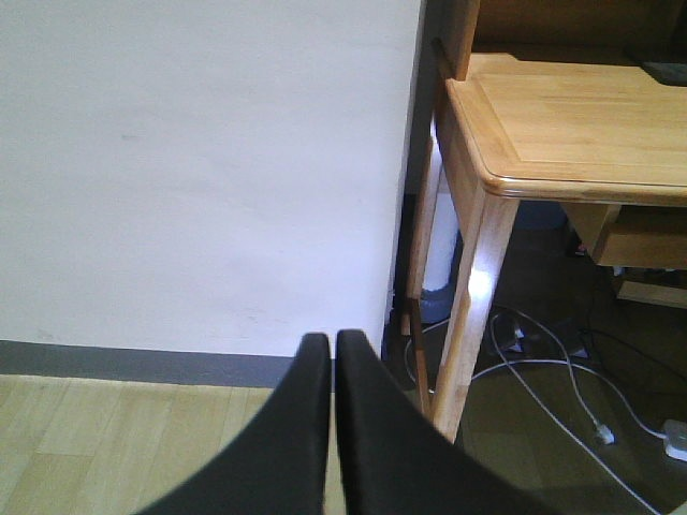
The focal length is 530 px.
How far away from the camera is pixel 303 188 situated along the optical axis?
0.915 metres

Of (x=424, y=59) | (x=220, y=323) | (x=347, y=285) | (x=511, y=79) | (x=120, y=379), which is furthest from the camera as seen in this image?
(x=120, y=379)

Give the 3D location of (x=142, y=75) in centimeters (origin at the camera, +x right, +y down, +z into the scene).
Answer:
(-28.7, -24.1, 80.8)

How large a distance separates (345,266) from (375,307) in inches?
4.81

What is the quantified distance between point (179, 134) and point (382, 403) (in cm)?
84.0

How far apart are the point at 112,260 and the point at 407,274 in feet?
2.192

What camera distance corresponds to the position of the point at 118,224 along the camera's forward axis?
0.973m

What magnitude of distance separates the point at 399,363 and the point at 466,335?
0.608 m

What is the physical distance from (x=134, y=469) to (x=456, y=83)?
920 mm

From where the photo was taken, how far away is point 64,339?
1.158 meters

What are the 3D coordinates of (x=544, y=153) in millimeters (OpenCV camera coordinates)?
(240, -92, 606)

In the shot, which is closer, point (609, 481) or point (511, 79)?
point (511, 79)

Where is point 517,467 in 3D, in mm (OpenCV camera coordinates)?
(379, 475, 1101)

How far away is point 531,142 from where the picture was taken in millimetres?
629

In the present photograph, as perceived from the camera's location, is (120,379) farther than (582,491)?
Yes

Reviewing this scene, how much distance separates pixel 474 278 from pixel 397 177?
0.282 metres

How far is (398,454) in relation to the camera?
0.071 meters

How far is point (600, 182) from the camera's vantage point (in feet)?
1.835

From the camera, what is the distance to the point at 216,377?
1.205 m

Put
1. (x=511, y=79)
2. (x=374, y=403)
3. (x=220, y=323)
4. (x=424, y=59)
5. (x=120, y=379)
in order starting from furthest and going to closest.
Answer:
(x=120, y=379), (x=220, y=323), (x=424, y=59), (x=511, y=79), (x=374, y=403)

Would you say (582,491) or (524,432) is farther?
(524,432)

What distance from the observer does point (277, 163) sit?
35.00 inches

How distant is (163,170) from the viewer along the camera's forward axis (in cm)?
90.3
